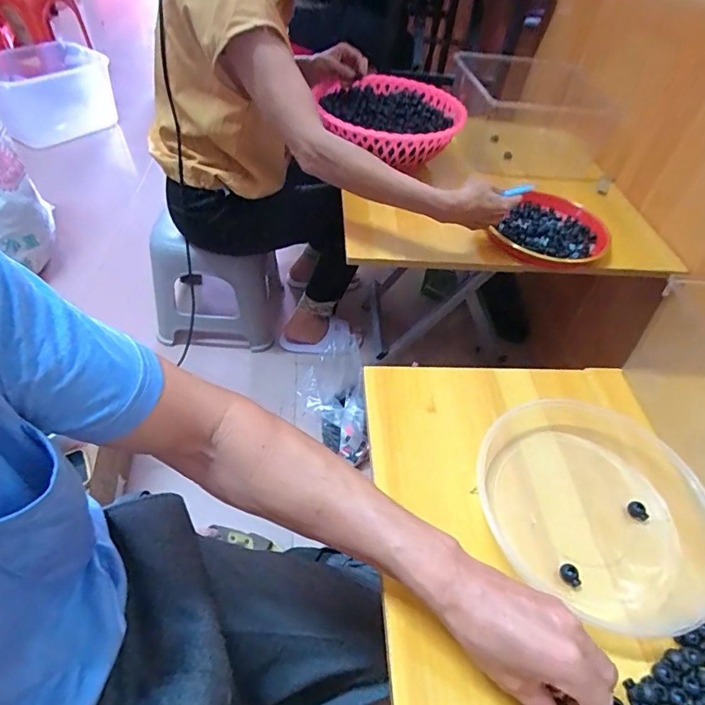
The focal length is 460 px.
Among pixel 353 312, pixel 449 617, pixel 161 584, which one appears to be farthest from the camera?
pixel 353 312

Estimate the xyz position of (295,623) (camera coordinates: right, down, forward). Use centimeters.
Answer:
(-6.2, 29.4, 49.5)

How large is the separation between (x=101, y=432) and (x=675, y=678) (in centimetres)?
48.4

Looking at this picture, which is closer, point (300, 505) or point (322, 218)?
point (300, 505)

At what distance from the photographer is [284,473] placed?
356mm

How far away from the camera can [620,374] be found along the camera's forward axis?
60.6 centimetres

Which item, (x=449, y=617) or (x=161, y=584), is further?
(x=161, y=584)

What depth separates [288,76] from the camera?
0.661 m

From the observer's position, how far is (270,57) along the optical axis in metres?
0.653

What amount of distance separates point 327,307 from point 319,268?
0.687ft

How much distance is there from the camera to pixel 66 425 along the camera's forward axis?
0.949 ft

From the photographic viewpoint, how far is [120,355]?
0.308 meters

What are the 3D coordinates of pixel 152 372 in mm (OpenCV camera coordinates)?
(-143, 14, 325)

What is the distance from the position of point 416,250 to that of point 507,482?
42.0 centimetres

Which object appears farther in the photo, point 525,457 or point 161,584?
point 525,457

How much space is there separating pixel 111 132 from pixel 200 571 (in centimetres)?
240.9

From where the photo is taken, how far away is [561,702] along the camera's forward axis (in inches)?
13.62

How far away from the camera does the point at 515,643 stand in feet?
1.040

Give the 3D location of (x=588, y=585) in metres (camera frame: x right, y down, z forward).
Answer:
(0.219, 0.217, 0.425)

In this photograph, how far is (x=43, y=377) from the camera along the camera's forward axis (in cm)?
27.0

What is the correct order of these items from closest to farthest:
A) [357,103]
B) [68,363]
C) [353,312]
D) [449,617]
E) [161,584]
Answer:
[68,363]
[449,617]
[161,584]
[357,103]
[353,312]

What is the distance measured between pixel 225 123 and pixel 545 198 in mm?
608

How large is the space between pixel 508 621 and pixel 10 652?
330mm
